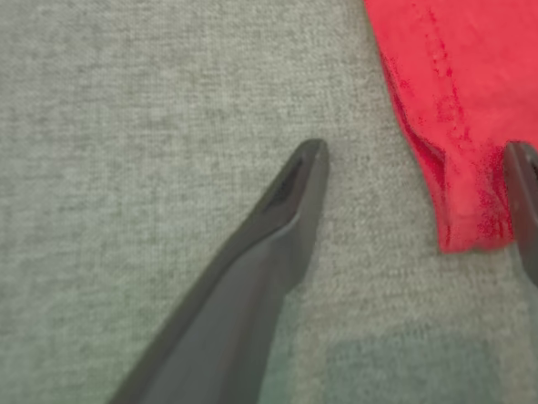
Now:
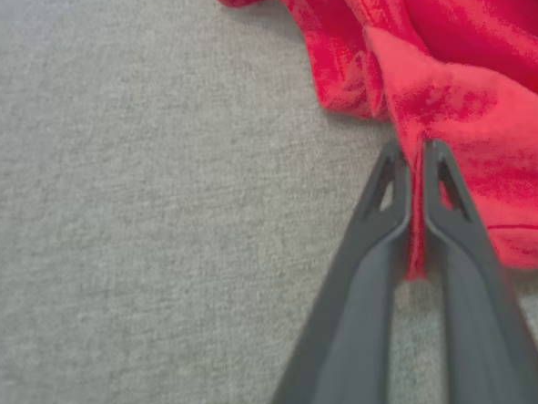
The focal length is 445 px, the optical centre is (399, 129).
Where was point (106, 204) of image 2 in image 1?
out of view
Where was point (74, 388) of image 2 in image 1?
[35, 79]
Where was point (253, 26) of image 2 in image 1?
out of view
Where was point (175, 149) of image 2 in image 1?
out of view
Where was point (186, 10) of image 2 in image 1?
out of view
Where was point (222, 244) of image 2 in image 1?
out of view
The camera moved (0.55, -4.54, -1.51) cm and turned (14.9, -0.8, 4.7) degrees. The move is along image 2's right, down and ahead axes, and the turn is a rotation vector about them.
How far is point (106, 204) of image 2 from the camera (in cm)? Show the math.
Same point in image 1: out of view, so can't triangulate
Estimated depth ≈ 14.0 cm
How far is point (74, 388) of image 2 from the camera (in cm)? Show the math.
Same point in image 1: (35, 79)
Lens distortion: too large to triangulate
Estimated depth ≈ 10.9 cm
